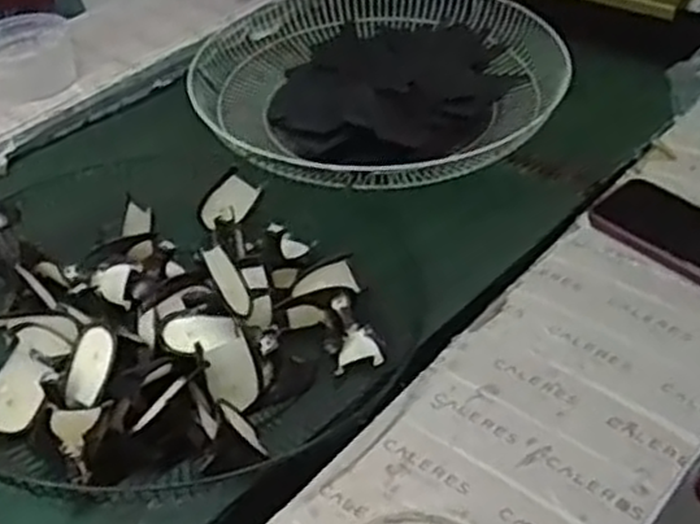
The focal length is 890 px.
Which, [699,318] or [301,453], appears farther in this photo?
[699,318]

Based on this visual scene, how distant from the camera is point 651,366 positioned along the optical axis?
0.685 m

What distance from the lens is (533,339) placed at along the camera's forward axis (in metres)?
0.709

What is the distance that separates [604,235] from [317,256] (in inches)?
10.49

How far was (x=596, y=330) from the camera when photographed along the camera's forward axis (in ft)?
2.352

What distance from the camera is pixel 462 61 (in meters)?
1.106

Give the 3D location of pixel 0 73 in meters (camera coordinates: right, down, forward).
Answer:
(-0.421, -0.228, 1.054)

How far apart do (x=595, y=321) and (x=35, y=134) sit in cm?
67.3

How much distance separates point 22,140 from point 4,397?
42.9 centimetres

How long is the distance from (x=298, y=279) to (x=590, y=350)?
266mm

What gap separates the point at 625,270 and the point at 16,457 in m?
0.519

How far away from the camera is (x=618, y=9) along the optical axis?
4.001 ft

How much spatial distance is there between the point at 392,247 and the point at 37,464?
1.253ft

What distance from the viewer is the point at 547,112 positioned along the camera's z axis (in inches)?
39.17

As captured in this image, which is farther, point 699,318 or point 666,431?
point 699,318

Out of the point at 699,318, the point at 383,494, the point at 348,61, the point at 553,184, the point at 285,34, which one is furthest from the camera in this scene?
the point at 285,34

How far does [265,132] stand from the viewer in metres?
1.045

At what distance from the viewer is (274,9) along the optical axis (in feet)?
4.114

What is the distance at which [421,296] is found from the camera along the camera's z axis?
82.9 cm

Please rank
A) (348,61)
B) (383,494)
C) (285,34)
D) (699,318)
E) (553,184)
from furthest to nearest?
(285,34)
(348,61)
(553,184)
(699,318)
(383,494)

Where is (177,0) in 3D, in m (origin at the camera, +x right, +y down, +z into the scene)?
(-0.244, -0.370, 1.248)

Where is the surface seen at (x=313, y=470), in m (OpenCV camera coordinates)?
(-0.026, 0.147, 0.630)
